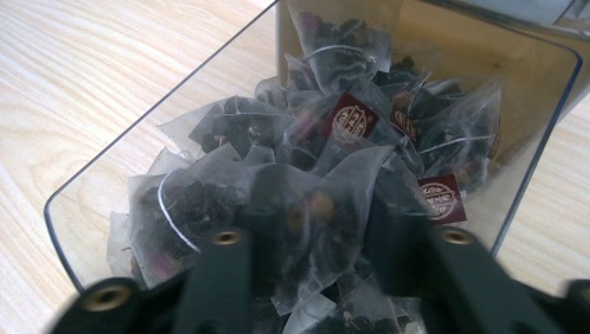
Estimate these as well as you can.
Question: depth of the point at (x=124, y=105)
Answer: The distance between the lens and the point at (x=124, y=105) is 21.1 cm.

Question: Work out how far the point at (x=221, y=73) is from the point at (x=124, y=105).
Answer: The real-world distance between the point at (x=221, y=73) and the point at (x=124, y=105) is approximately 7.3 cm.

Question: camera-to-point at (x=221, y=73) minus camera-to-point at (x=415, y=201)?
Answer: Depth-wise, the point at (x=221, y=73) exceeds the point at (x=415, y=201) by 15.8 cm.

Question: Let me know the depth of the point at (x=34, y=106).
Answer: From where the picture was taken, the point at (x=34, y=106) is about 20.8 cm away.

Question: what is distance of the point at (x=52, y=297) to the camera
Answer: The camera's distance to the point at (x=52, y=297) comes out to 13.7 cm.

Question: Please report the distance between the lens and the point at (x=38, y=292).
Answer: From the viewpoint of this photo, the point at (x=38, y=292) is 13.8 cm away.

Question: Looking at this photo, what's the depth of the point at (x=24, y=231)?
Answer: Measured from the camera, the point at (x=24, y=231) is 15.5 cm away.

